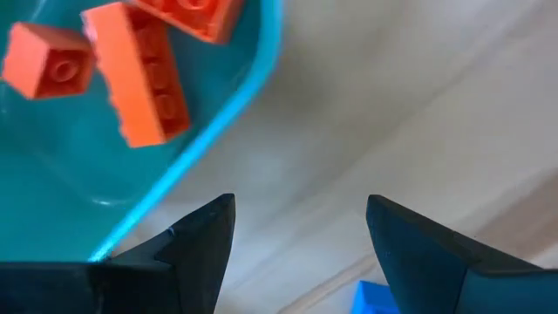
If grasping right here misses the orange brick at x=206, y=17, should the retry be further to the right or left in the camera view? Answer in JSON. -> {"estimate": "left"}
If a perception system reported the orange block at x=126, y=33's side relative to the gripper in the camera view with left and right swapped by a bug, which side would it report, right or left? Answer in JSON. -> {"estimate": "right"}
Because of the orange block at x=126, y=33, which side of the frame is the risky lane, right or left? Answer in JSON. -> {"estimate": "left"}
